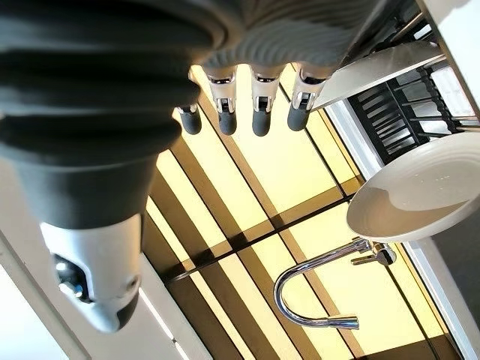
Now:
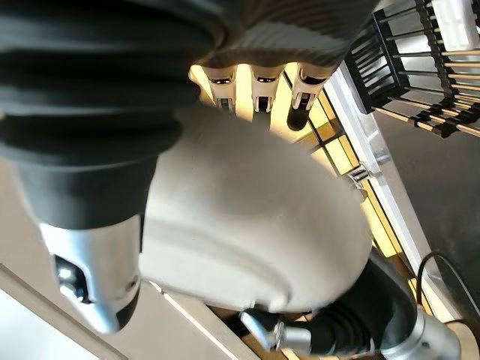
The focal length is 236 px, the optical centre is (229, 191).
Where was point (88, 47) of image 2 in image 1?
on the gripper
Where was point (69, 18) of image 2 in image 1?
on the gripper
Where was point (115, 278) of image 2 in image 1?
on the gripper
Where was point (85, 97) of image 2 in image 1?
on the gripper
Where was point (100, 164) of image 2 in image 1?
on the gripper
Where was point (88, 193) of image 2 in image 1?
on the gripper
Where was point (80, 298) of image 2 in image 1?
on the gripper
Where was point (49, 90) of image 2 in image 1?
on the gripper
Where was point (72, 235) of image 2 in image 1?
on the gripper
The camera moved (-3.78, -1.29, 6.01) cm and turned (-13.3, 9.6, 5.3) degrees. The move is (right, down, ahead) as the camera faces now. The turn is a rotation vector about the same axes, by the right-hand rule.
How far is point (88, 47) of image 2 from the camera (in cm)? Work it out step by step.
Same point in image 1: it moves with the camera, so can't triangulate
Depth ≈ 4.3 cm
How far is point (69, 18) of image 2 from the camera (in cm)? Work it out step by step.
Same point in image 1: it moves with the camera, so can't triangulate
Depth ≈ 3.9 cm
